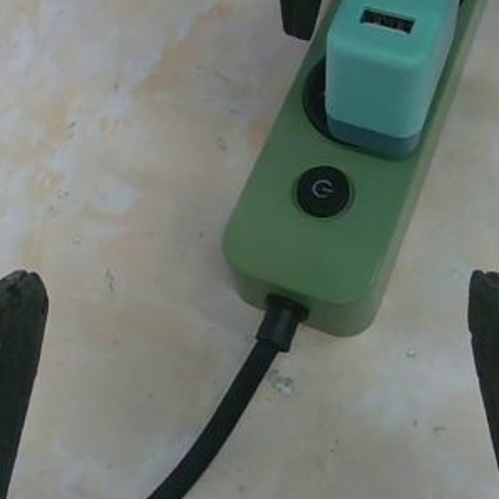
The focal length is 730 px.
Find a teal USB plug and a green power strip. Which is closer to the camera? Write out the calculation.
Teal USB plug: pixel (392, 25), depth ≈ 17.5 cm
Green power strip: pixel (313, 231), depth ≈ 20.2 cm
Depths: 17.5 < 20.2
Answer: teal USB plug
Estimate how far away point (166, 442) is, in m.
0.21
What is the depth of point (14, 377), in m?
0.13
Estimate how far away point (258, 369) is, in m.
0.21
